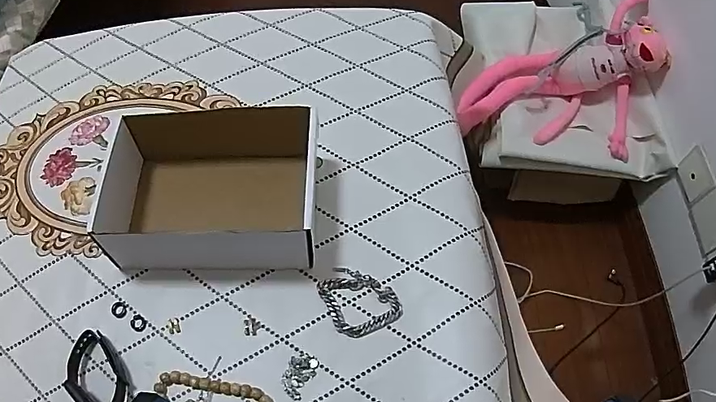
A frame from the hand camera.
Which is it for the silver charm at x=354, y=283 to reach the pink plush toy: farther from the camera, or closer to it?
farther

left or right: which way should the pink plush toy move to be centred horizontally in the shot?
left

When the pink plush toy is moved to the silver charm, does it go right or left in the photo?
left

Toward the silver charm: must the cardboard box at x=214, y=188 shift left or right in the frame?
right

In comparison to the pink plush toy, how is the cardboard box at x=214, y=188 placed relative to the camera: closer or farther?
closer

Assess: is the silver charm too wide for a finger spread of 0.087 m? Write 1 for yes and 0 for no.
0

